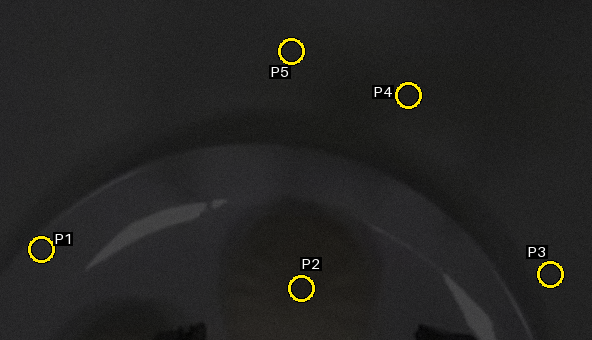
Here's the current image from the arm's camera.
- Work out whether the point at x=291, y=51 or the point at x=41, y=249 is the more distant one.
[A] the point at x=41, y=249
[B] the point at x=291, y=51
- B
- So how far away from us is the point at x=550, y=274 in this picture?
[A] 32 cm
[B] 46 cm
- A
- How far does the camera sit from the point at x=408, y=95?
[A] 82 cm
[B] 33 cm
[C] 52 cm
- B
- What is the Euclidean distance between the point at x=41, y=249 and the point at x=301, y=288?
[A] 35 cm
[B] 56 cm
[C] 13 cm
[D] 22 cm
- C
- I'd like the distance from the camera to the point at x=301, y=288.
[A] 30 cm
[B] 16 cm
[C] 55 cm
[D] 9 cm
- A
